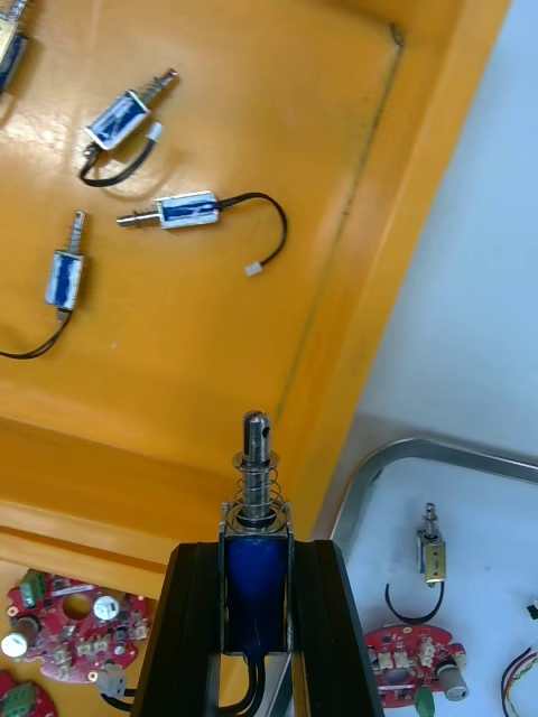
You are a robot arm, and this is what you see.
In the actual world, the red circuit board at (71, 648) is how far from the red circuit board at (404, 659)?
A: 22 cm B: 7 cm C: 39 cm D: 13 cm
A
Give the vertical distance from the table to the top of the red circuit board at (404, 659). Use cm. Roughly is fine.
2 cm
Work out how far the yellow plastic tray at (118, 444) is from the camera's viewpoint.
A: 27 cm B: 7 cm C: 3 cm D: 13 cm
A
